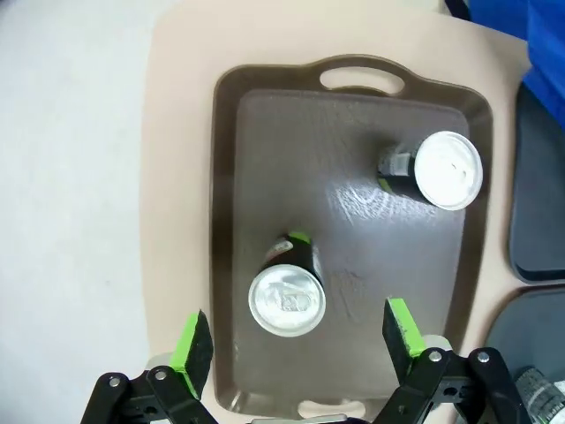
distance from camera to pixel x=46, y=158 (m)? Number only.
0.343

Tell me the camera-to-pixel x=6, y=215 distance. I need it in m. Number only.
0.365

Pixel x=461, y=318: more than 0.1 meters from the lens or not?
yes

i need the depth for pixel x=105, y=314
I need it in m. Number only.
0.371

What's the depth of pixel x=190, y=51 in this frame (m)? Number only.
0.309

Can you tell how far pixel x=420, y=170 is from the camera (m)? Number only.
0.194

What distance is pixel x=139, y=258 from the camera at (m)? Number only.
0.352

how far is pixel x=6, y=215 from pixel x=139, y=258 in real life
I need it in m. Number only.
0.265

